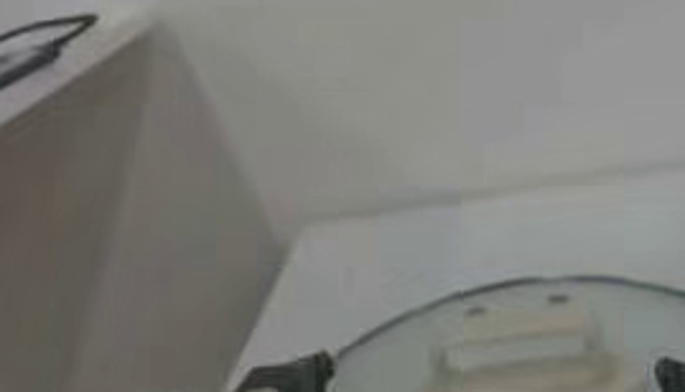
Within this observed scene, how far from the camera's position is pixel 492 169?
67.3 cm

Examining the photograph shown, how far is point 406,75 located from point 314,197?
13.4 centimetres

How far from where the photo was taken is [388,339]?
0.53m

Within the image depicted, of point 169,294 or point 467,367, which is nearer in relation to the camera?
point 467,367

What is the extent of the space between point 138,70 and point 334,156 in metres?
0.17

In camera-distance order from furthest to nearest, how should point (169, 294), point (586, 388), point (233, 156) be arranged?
1. point (169, 294)
2. point (233, 156)
3. point (586, 388)

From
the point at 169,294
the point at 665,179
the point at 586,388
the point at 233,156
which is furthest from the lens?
the point at 169,294

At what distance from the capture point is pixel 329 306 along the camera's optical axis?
58.9 centimetres

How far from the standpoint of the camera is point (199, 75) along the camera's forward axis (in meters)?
0.70

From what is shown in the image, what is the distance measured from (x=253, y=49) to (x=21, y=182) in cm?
24.6

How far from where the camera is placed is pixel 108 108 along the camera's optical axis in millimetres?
724

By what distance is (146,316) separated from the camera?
2.629 feet

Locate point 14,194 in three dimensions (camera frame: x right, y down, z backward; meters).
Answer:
(-0.281, -0.002, -0.775)

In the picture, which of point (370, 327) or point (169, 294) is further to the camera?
point (169, 294)

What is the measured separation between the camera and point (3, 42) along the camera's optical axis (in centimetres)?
62.2

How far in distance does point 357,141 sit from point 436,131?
2.59 inches

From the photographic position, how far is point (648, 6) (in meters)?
0.60

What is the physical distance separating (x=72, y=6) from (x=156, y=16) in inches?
2.68

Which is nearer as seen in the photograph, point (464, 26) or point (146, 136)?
point (464, 26)

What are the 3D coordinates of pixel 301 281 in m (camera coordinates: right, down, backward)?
(-0.028, 0.063, -0.635)

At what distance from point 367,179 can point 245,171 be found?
0.10m

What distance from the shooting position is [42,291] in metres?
0.81

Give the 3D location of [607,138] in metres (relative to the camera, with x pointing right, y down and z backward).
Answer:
(0.210, -0.045, -0.642)
